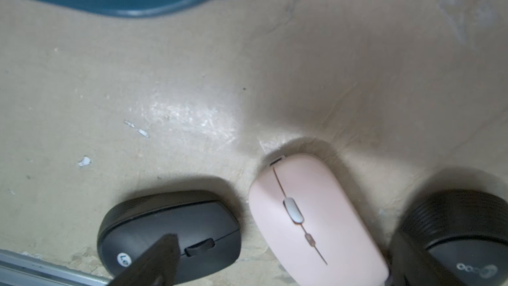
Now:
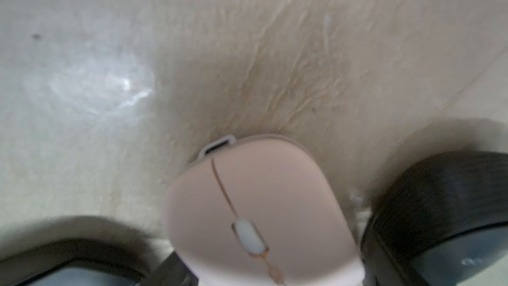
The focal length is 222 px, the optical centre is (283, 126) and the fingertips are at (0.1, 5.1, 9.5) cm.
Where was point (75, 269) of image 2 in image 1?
[216, 204]
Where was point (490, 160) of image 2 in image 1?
[480, 196]
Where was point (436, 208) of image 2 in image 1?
[439, 219]
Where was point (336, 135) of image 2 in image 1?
[372, 161]
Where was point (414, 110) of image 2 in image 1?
[424, 154]
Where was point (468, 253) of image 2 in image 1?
[462, 258]
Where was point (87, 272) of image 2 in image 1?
[219, 208]
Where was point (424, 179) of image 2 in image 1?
[431, 201]
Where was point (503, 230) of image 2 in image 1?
[490, 244]
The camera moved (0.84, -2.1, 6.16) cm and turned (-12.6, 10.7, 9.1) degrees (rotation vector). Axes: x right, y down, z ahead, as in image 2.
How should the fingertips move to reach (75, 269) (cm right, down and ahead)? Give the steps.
In image 1: (216, 204)
Lens distortion: small
Corrected for the turn = (216, 204) rotated by (12.6, -10.7, -9.1) degrees = (183, 169)
Disparity in x = 183 - 75 = 108 px
Pixels from centre = 183 - 283 = -100 px
Depth = (focal length * move right - pixels from centre * move ahead) / disparity = (222 * 0.84 - (-100) * 6.16) / 108 = (186.48 - (-616)) / 108 = 802.48 / 108 = 7.4 cm
Right of the camera ~ -7.0 cm
Down from the camera ~ 4.5 cm
Offset = (right, down, depth) - fingertips = (-7.0, 4.5, 7.4) - (0.1, 5.1, 9.5) = (-7.1, -0.6, -2.1) cm
Between the fingers? no
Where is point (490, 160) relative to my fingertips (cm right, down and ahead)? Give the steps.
In image 1: (480, 196)
Lens distortion: small
Corrected for the turn = (480, 196) rotated by (12.6, -10.7, -9.1) degrees = (415, 116)
Disparity in x = 415 - 490 = -75 px
Pixels from centre = 415 - 283 = 132 px
Depth = (focal length * move right - pixels from centre * move ahead) / disparity = (222 * 0.84 - 132 * 6.16) / (-75) = (186.48 - 813.12) / (-75) = -626.64 / (-75) = 8.4 cm
Right of the camera = (x - centre x) * depth / focal length = (490 - 283) * 8.4 / 222 = 7.8 cm
Down from the camera = (y - centre y) * depth / focal length = (160 - 126) * 8.4 / 222 = 1.3 cm
Offset = (right, down, depth) - fingertips = (7.8, 1.3, 8.4) - (0.1, 5.1, 9.5) = (7.7, -3.8, -1.1) cm
Between the fingers? no
